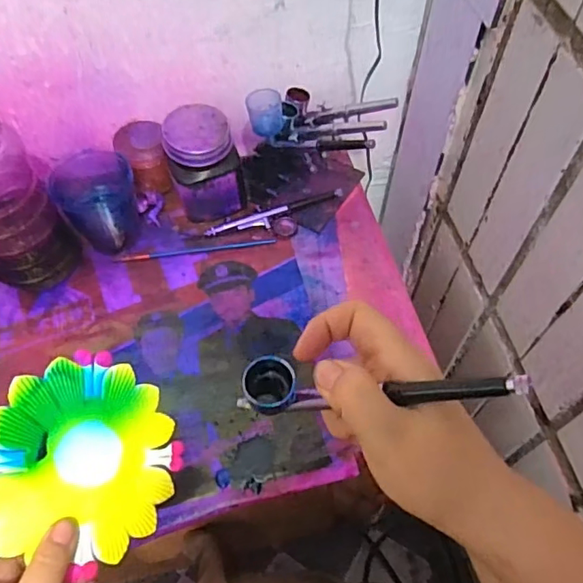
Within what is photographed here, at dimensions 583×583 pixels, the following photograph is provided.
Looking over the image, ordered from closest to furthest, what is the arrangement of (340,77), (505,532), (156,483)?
(505,532) < (156,483) < (340,77)

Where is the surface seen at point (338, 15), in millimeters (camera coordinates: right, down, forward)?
(45, -269, 521)

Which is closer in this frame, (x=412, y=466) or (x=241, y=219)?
(x=412, y=466)

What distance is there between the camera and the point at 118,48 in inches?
19.54

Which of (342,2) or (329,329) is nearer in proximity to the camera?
(329,329)

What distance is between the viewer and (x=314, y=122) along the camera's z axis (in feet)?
1.759

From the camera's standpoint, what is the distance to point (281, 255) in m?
0.538

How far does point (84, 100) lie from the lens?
53.2cm

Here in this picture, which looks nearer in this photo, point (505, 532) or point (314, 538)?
point (505, 532)

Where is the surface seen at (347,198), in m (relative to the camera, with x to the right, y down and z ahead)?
(0.060, -0.101, 0.579)

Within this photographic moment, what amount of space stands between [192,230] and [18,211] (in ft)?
0.545

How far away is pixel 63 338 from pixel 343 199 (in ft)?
1.029

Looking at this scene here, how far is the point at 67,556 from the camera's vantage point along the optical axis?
0.983 ft

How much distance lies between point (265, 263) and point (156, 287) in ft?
0.358

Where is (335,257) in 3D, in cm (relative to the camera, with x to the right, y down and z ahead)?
(4.4, -3.5, 53.8)

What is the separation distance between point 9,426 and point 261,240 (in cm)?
30.6

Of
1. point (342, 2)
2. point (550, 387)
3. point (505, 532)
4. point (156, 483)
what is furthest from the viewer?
point (342, 2)

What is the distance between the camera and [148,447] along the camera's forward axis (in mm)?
370

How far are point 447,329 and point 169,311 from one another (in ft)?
1.128

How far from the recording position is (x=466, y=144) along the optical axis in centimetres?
52.3

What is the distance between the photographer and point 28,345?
493mm

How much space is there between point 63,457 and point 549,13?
438mm

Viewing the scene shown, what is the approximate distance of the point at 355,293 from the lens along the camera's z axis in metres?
0.514
